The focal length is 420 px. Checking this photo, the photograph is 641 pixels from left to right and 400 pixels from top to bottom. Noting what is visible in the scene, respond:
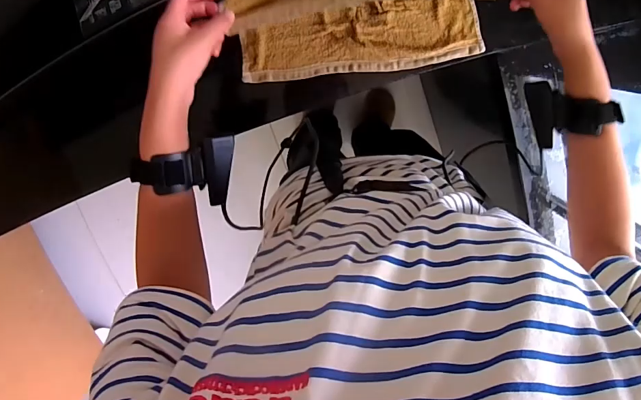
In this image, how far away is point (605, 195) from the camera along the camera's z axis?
0.339 m

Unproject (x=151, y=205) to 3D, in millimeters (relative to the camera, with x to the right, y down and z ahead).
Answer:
(-156, 6, 365)

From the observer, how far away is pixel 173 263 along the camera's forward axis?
37.2cm

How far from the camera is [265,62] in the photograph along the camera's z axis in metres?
0.525

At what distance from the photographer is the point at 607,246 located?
344 millimetres

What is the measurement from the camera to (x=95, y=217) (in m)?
1.431

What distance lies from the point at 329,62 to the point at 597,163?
0.348 m

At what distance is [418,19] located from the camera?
0.509m

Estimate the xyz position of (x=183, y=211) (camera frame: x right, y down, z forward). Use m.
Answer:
(-0.126, 0.011, 0.375)

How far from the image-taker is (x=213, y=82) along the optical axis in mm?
733

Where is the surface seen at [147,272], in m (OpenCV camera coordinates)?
(-0.165, 0.069, 0.372)

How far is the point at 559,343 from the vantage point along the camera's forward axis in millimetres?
184

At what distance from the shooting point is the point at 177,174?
0.367m
